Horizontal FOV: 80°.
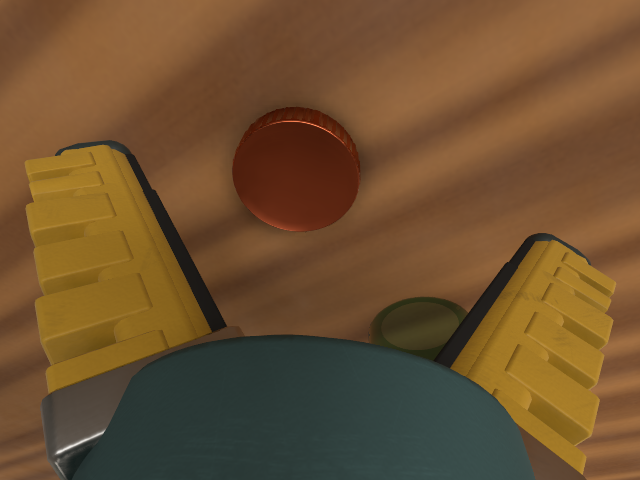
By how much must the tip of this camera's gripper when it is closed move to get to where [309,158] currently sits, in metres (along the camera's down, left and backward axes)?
(-0.032, 0.007, -0.045)

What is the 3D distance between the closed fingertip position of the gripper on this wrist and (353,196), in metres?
0.06

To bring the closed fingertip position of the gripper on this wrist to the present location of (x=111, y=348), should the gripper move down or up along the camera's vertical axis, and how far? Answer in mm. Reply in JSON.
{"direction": "down", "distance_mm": 20}

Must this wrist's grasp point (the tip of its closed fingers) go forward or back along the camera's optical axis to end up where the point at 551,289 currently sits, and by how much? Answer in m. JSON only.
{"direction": "back", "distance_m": 0.028}

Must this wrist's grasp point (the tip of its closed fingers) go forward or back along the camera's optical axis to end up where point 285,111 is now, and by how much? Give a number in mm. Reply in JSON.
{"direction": "forward", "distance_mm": 42}

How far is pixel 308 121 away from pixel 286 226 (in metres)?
0.05

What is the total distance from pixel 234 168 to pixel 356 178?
0.05 m

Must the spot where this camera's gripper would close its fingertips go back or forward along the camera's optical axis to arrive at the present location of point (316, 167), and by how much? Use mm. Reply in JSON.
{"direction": "forward", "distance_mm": 48}

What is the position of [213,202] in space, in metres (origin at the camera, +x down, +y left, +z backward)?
(-0.020, 0.056, -0.199)

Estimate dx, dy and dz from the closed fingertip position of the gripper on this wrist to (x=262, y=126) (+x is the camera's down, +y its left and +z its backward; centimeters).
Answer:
(-4.3, 2.6, -3.8)

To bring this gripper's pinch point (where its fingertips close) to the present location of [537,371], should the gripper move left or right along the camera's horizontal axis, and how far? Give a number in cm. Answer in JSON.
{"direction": "right", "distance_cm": 3.8}

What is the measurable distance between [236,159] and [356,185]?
0.05 meters

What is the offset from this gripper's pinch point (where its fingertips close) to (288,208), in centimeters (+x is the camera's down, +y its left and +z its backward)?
(-1.2, 1.8, -6.2)

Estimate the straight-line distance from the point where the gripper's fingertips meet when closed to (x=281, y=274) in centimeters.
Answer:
11.7

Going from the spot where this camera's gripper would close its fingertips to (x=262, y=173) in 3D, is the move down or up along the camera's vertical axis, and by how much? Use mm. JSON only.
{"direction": "up", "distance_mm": 26}

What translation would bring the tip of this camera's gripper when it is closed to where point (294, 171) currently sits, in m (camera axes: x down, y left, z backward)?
(-0.027, 0.014, -0.050)

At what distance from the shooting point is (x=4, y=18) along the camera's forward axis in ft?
0.49

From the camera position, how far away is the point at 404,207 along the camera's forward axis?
194 millimetres

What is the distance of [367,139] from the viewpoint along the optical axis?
6.79 inches

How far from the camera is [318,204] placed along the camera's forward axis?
17.8 centimetres
